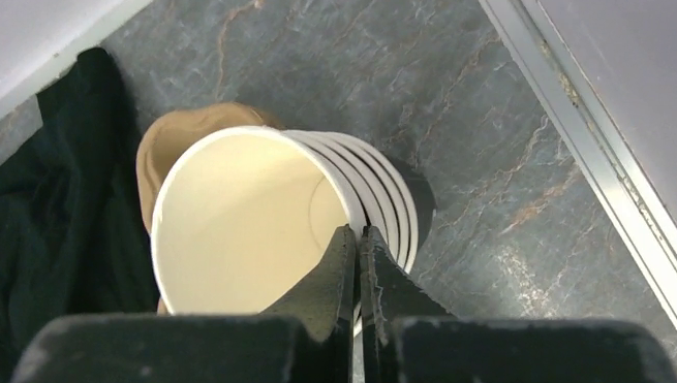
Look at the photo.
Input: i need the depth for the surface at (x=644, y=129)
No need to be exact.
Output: About 29 centimetres from the camera.
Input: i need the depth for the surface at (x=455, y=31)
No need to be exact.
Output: About 33 centimetres from the camera.
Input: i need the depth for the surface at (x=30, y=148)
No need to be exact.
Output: About 43 centimetres from the camera.
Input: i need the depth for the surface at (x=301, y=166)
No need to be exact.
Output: About 21 centimetres from the camera.
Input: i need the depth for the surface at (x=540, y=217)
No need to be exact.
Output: About 32 centimetres from the camera.
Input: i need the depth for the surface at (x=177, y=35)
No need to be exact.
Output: About 41 centimetres from the camera.
